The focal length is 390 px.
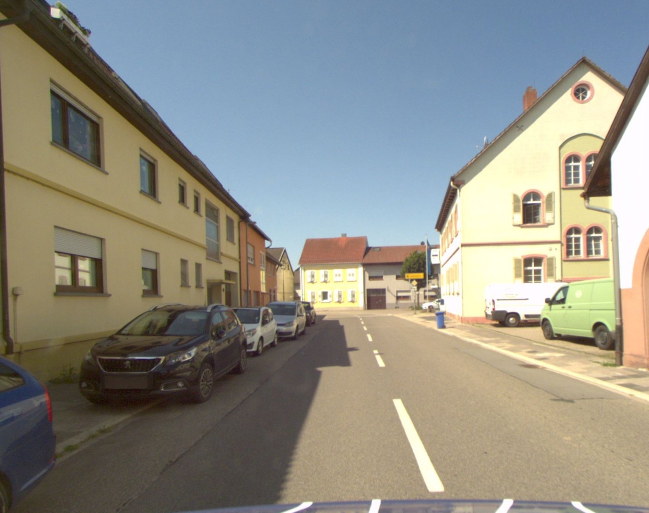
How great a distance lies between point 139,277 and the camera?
12.1 metres

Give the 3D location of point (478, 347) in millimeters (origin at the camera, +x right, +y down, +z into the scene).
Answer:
(5373, 3138, 12618)

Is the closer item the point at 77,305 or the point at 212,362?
the point at 212,362

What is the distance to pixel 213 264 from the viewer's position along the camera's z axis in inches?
739

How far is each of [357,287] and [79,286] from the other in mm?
50140

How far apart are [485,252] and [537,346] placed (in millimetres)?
10416

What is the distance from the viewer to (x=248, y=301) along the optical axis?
23718 mm

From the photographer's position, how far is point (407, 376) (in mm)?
7927

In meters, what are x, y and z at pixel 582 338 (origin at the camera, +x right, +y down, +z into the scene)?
(7.52, 2.35, 10.20)

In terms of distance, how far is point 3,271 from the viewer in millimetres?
7512

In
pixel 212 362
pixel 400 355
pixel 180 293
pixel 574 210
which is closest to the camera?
pixel 212 362

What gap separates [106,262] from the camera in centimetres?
1057

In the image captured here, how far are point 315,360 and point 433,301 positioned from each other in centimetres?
4231

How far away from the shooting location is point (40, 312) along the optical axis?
8253 mm

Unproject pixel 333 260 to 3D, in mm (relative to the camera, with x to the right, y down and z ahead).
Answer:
(1875, 867, 59809)

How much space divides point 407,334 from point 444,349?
564cm

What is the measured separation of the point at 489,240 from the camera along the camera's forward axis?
69.7 feet

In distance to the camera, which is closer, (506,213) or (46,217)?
(46,217)

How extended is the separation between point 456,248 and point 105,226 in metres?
19.8

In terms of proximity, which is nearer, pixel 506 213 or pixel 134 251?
pixel 134 251

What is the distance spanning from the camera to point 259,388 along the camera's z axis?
785 cm

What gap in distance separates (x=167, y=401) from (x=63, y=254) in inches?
209

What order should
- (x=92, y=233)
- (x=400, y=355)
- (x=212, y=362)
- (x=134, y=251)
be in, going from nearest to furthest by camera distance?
(x=212, y=362)
(x=92, y=233)
(x=400, y=355)
(x=134, y=251)
